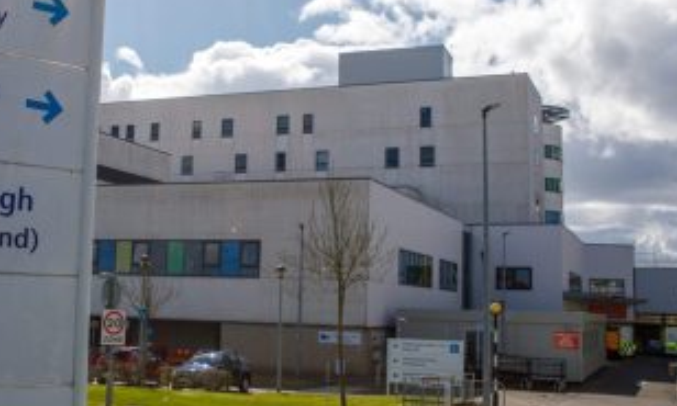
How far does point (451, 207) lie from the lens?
7426 centimetres

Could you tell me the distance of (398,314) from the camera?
53318 mm

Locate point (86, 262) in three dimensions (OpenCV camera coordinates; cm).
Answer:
(-130, 31, 479)

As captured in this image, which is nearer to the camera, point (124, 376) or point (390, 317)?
point (124, 376)

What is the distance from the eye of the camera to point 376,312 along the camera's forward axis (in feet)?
166

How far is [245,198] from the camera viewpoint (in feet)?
172

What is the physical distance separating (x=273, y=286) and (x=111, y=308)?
29387 millimetres

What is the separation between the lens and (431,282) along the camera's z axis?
60.3 m

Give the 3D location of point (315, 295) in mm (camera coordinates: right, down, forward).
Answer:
(-1280, 4859, 50555)

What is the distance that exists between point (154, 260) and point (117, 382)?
16.9 metres

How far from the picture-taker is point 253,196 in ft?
171

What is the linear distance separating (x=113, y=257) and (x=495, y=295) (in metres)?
29.4

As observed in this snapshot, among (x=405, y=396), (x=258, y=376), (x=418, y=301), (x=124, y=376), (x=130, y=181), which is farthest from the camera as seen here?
(x=130, y=181)

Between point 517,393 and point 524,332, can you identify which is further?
point 524,332

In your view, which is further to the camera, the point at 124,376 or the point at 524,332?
the point at 524,332

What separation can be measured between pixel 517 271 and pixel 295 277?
23013 millimetres

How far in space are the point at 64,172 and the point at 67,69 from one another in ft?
1.79

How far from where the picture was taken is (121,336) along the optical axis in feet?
72.5

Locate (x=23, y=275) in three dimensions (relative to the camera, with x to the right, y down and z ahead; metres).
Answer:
(-1.55, 0.36, 4.54)

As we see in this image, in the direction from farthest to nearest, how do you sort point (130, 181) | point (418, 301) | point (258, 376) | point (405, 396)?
1. point (130, 181)
2. point (418, 301)
3. point (258, 376)
4. point (405, 396)

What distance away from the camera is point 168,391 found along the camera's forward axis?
32400mm

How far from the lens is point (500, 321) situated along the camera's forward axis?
5265 centimetres

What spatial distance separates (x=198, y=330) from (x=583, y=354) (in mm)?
20582
